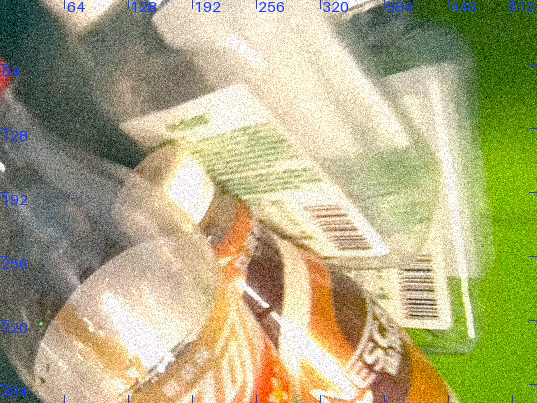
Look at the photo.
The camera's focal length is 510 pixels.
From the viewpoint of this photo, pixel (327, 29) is 0.160 meters away.
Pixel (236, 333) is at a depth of 0.129 meters.
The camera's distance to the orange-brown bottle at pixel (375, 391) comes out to 0.193 meters.
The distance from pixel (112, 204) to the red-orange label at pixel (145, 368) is 0.036 meters.
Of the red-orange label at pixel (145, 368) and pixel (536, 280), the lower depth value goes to the red-orange label at pixel (145, 368).
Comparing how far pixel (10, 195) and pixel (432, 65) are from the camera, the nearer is pixel (10, 195).
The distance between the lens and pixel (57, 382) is 0.105 meters.
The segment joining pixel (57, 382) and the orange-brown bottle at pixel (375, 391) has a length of 0.121 meters.
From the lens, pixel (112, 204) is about 0.117 meters away.
